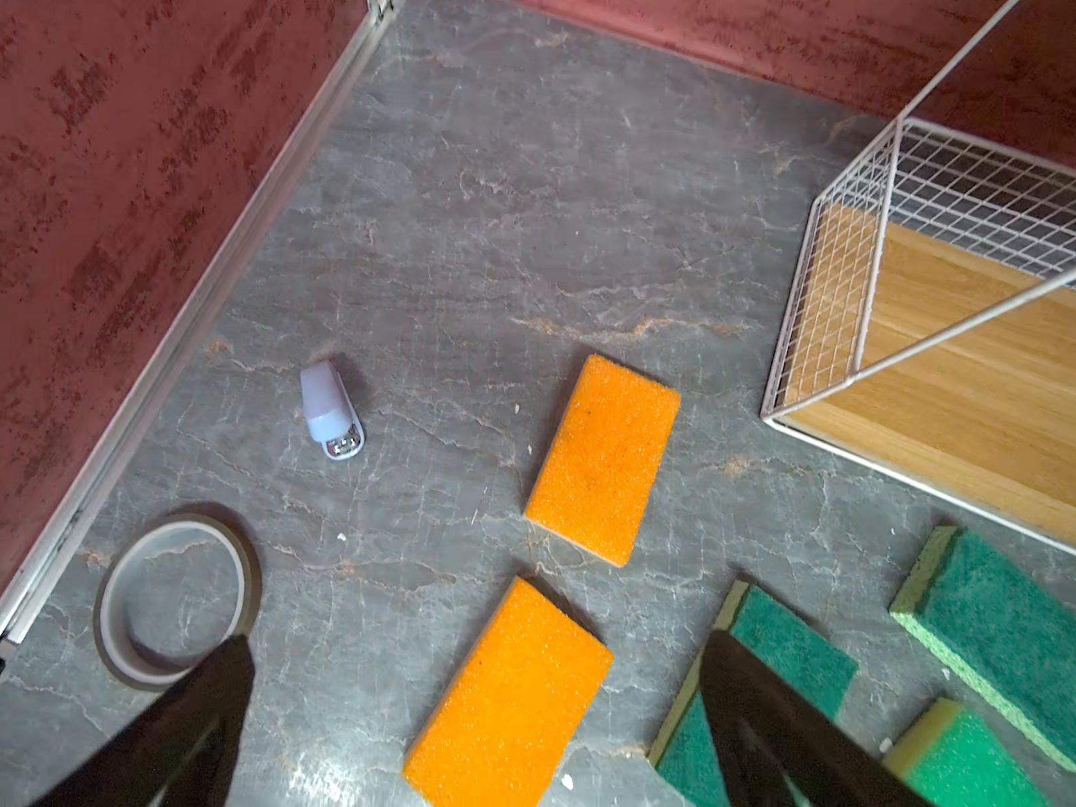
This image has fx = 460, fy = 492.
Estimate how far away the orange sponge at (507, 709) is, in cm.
24.4
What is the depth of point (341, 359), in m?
0.34
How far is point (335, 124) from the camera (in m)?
0.40
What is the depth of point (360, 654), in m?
0.28
